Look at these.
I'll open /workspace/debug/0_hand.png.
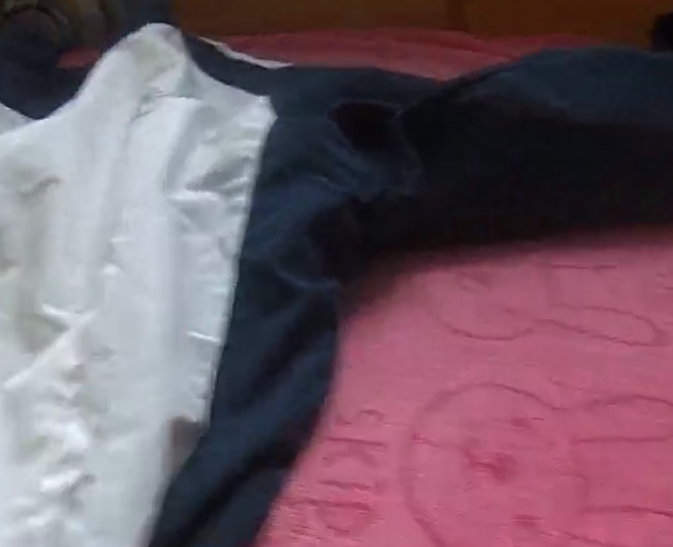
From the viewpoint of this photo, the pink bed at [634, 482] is 228 millimeters away.
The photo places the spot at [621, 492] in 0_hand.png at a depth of 224 millimeters.
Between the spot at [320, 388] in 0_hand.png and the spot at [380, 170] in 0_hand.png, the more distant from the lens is the spot at [380, 170] in 0_hand.png.
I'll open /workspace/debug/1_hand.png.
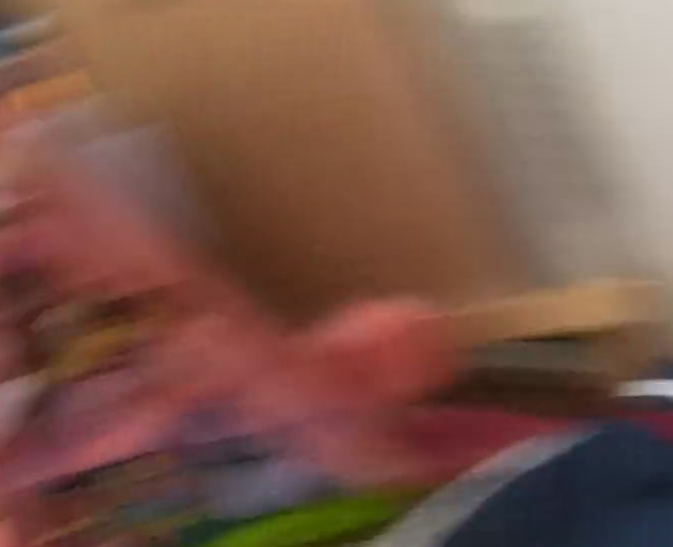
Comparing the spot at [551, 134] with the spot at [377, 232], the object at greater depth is the spot at [377, 232].
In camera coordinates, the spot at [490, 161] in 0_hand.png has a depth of 340 millimeters.
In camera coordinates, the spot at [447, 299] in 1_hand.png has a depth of 319 millimeters.
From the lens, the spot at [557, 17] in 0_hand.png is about 591 millimeters away.
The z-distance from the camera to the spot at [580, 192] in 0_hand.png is 349 millimeters.
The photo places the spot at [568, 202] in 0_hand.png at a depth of 349 millimeters.
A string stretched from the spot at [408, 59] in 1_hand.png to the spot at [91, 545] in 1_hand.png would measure 216 millimeters.
